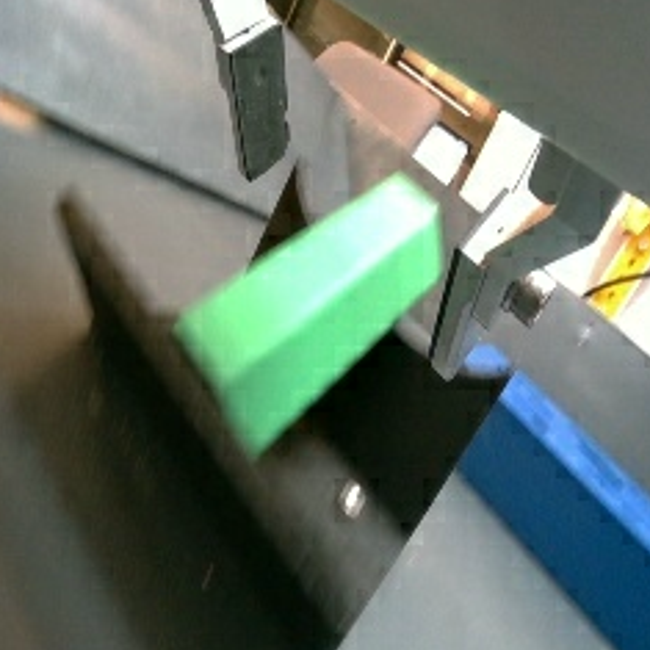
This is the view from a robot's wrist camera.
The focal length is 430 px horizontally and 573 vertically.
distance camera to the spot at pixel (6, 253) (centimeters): 15.7
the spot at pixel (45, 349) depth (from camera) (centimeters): 13.6
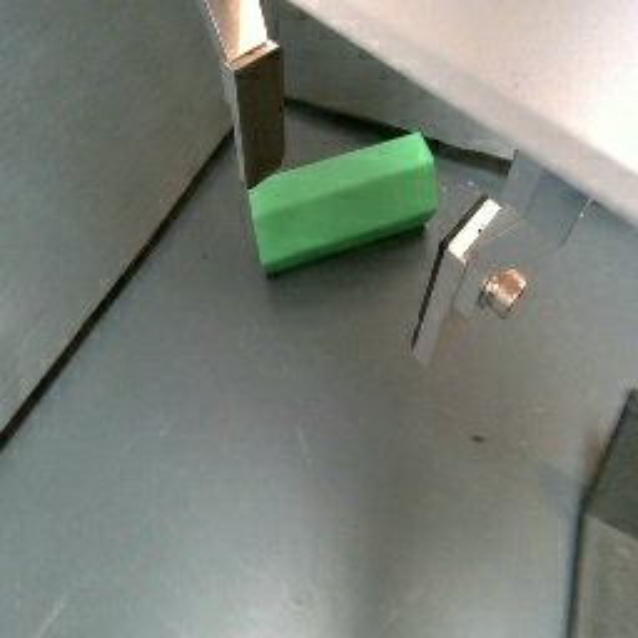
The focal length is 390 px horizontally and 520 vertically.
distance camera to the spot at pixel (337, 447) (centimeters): 18.1
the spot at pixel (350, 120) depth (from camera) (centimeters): 29.1
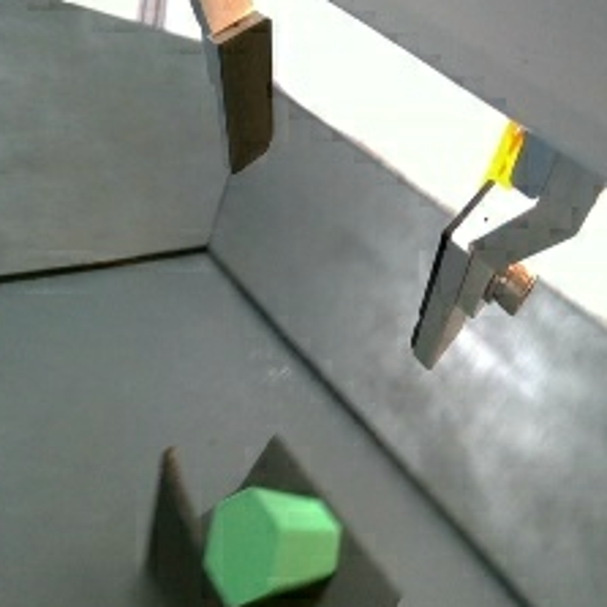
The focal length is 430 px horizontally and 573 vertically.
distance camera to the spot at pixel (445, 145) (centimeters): 56.7
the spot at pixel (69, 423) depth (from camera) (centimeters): 30.7
